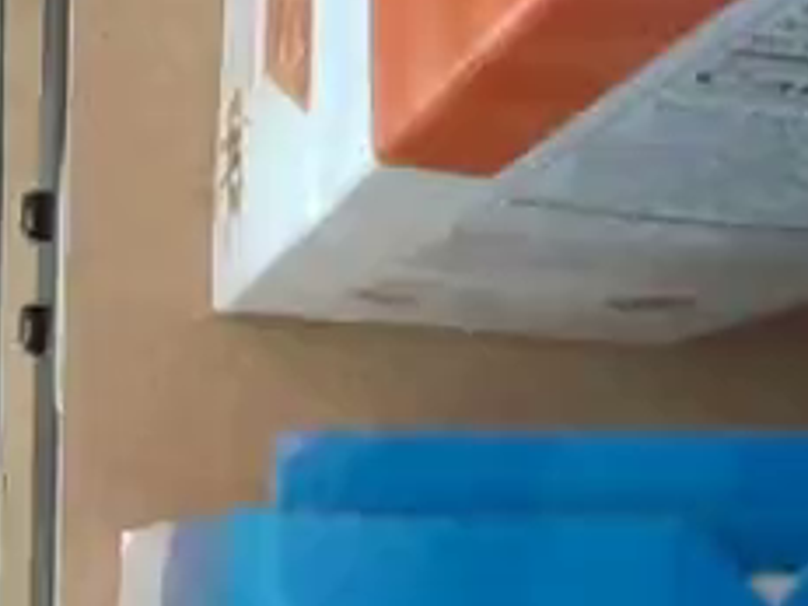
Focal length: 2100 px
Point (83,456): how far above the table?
~0.0cm
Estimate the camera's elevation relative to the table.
~32.0cm
